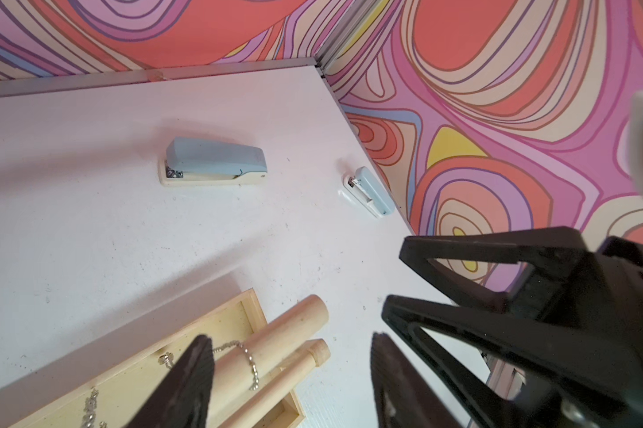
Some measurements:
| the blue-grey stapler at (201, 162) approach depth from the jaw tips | 290 mm |
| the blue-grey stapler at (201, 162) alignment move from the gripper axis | Left 113 mm / down 62 mm |
